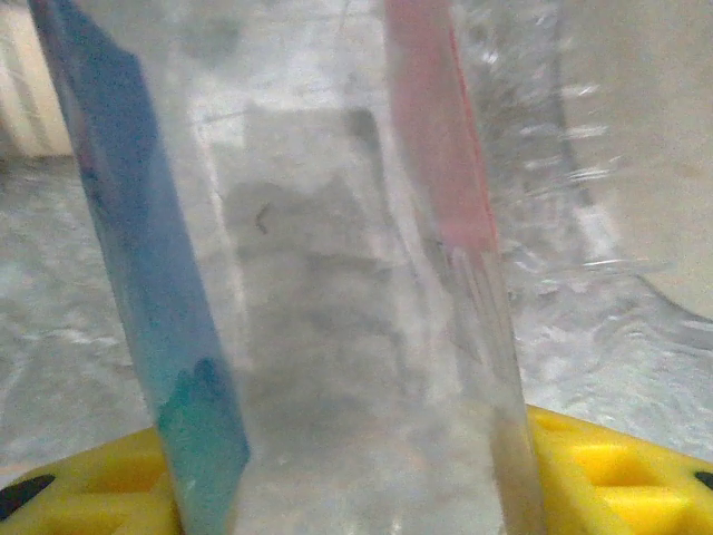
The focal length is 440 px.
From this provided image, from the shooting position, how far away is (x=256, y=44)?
0.139 metres

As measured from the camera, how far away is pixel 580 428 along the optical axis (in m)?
0.077

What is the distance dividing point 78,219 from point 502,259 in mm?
142

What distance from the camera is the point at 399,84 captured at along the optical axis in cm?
15.4

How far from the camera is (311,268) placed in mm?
144

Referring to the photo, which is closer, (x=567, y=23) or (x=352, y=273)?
(x=352, y=273)

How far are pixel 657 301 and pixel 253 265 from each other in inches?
6.92

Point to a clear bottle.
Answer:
(334, 290)

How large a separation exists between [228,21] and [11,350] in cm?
11.5

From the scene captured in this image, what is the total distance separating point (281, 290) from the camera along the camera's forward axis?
140 mm

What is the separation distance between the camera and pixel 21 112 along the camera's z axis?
9.4 cm

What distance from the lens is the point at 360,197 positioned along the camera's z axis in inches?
5.87

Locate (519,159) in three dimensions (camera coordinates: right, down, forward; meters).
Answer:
(0.062, -0.042, 0.171)

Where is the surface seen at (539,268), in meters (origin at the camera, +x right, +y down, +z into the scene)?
(0.070, 0.000, 0.173)

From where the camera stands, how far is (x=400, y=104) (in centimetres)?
15.4

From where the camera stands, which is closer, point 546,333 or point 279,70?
point 279,70

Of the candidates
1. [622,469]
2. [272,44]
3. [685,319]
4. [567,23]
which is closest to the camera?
[622,469]

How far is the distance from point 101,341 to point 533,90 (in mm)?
176
